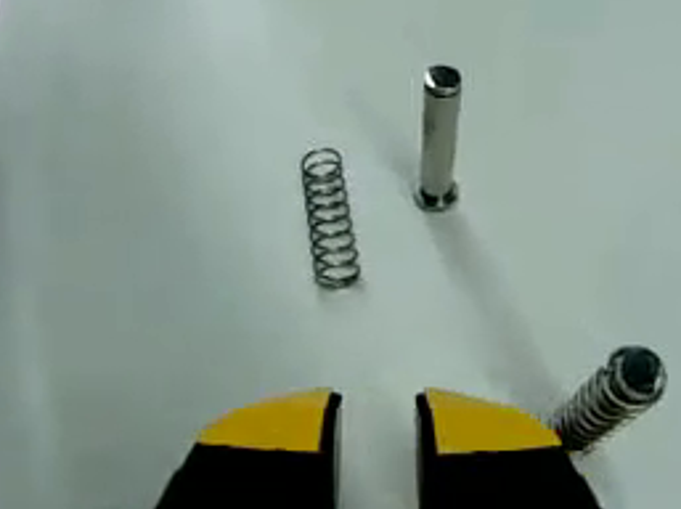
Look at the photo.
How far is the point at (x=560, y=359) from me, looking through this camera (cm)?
Roughly 16.8 centimetres from the viewpoint.
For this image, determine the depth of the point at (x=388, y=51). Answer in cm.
It's roughly 24.9 centimetres from the lens.
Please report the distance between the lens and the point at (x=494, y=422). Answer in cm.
Roughly 9.7 centimetres from the viewpoint.
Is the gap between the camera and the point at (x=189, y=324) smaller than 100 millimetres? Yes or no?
No.
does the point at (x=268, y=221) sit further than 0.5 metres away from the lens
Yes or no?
No.
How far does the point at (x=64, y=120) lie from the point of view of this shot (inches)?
I'd estimate 9.6 inches.
